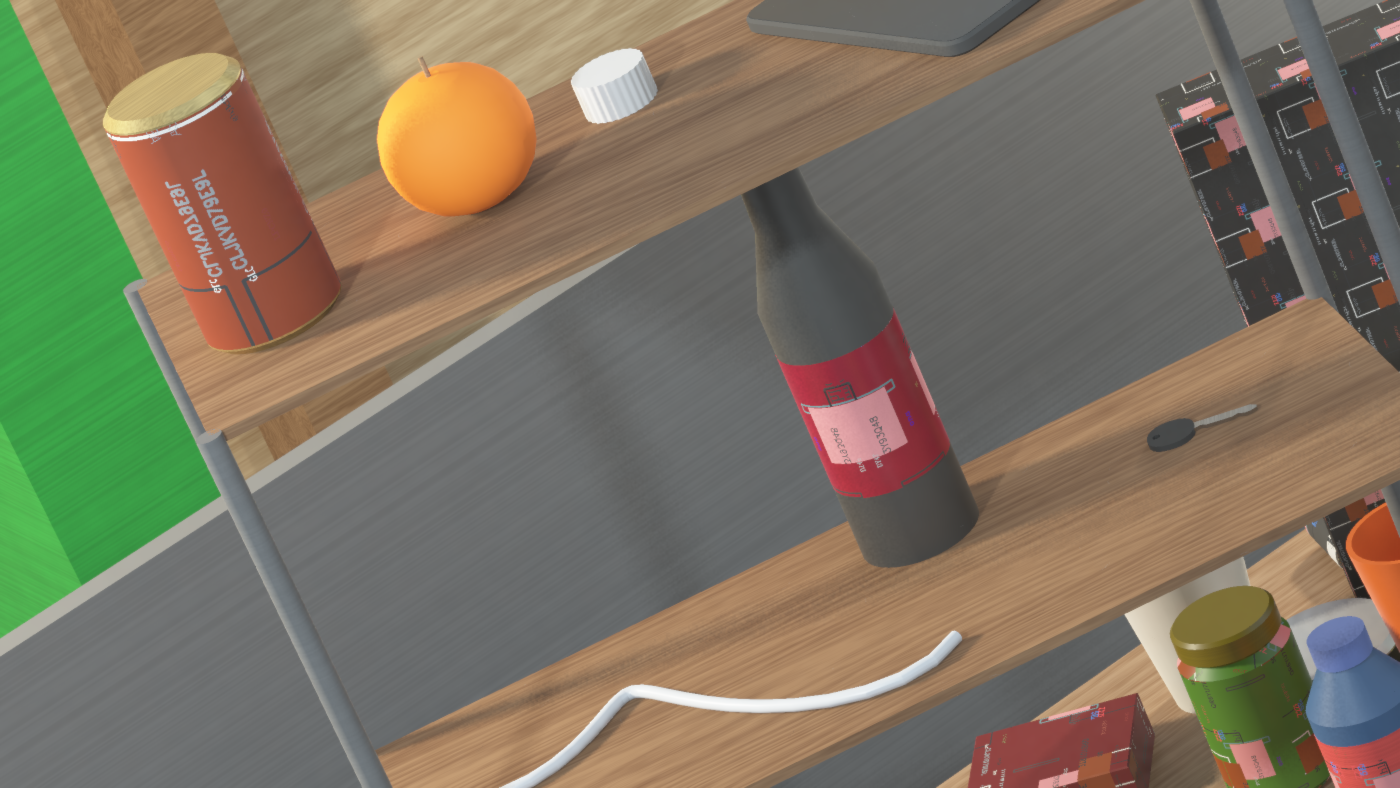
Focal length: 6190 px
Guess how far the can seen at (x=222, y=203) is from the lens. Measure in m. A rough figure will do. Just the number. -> 2.7
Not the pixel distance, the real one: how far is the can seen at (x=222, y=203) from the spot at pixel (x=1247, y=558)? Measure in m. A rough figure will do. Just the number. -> 1.2
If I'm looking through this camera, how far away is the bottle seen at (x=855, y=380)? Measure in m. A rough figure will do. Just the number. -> 2.9
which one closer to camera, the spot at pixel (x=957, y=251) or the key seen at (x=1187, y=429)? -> key seen at (x=1187, y=429)
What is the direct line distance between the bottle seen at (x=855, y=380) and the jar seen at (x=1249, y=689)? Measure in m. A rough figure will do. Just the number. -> 0.3
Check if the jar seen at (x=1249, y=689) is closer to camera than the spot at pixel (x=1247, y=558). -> Yep.
